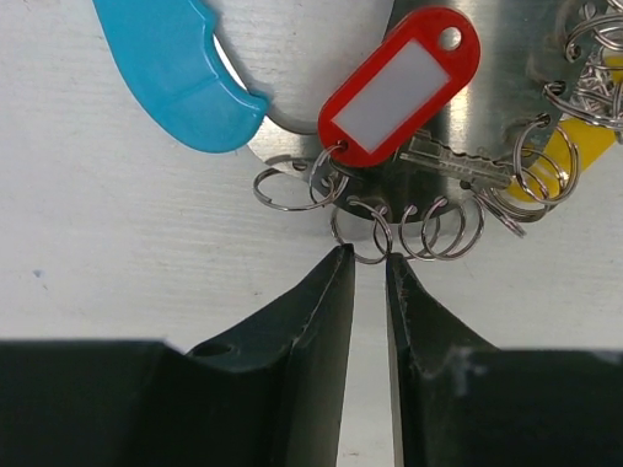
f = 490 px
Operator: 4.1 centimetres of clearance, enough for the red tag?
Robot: yes
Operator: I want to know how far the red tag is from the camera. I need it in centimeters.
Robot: 11.8 centimetres
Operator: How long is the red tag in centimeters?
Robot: 4.6 centimetres
